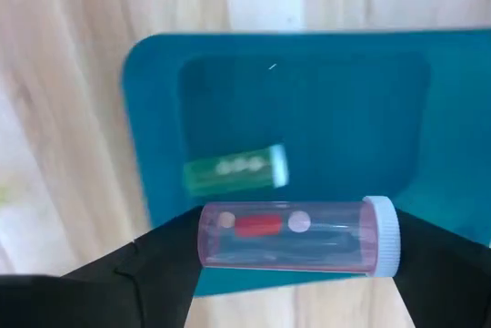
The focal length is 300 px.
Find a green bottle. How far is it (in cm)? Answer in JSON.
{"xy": [236, 170], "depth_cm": 18.4}
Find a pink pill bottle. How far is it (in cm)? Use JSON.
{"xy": [282, 234], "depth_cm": 9.2}
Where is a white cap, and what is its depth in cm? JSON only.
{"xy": [390, 238], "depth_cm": 9.0}
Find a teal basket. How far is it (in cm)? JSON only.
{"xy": [465, 108], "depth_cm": 20.5}
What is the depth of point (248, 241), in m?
0.092
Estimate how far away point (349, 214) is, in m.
0.092
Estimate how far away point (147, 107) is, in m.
0.130
